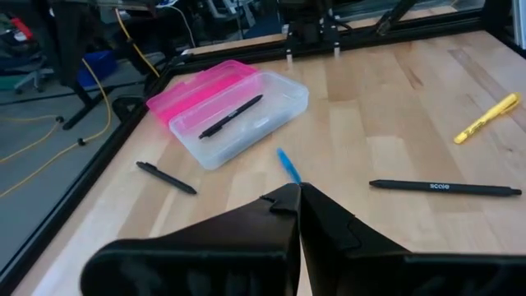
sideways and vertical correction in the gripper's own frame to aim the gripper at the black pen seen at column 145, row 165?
left 205 mm; down 113 mm
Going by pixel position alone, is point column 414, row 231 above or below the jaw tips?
below
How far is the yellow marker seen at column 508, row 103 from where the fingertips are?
roughly 419 mm
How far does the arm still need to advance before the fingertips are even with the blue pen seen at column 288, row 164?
roughly 241 mm
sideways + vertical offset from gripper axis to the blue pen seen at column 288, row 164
right 20 mm; down 88 mm
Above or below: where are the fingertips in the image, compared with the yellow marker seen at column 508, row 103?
below
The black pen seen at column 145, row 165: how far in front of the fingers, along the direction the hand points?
roughly 295 mm
